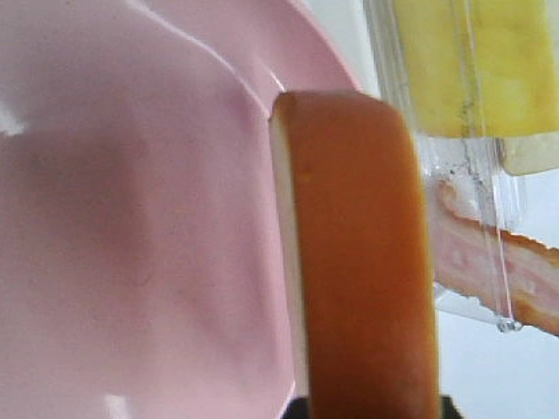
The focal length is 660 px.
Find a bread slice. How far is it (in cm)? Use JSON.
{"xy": [347, 175], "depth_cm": 8.8}
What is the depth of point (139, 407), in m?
0.207
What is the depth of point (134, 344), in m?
0.204
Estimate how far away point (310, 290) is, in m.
0.084
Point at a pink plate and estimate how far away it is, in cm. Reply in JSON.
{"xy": [116, 364], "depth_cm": 20.0}
